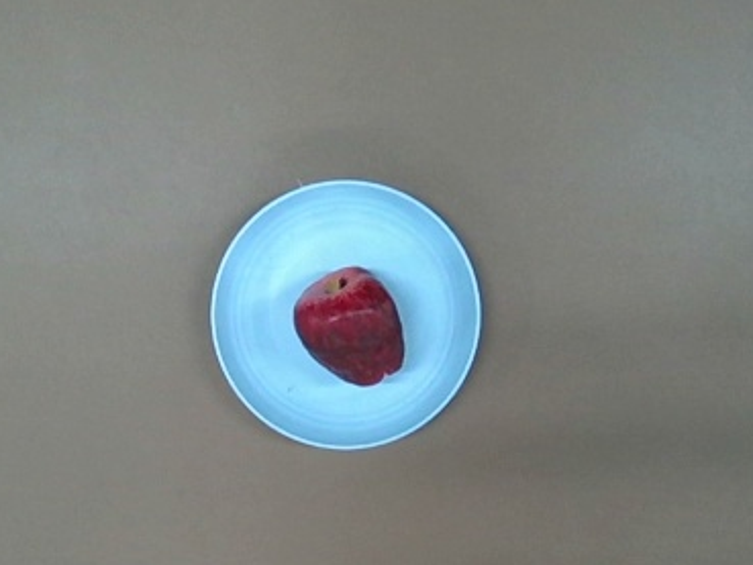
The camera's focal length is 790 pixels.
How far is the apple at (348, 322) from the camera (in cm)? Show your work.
Actual span ≈ 8.0 cm
Edges: (323, 280), (381, 378)
Span in the image = √((381 − 323)² + (378 − 280)²) = 114 px
Depth = focal length × actual span ÷ span in the image = 790 × 8.0 ÷ 114 = 55.4 cm
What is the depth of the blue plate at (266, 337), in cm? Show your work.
Actual span ≈ 20.0 cm
Edges: (211, 315), (482, 315)
Span in the image = 482 − 211 = 271 px
Depth = focal length × actual span ÷ span in the image = 790 × 20.0 ÷ 271 = 58.3 cm
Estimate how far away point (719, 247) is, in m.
0.593
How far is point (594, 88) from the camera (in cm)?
57.1
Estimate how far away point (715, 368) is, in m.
0.612
